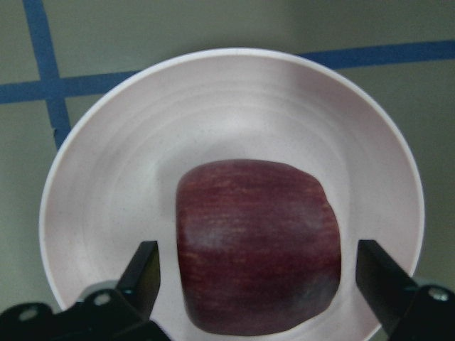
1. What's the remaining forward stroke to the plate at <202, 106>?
It's 24 millimetres.
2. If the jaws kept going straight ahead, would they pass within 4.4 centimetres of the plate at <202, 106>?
No.
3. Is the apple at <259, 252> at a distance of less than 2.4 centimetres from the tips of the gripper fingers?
No.
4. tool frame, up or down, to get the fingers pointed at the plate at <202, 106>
You'd move up.
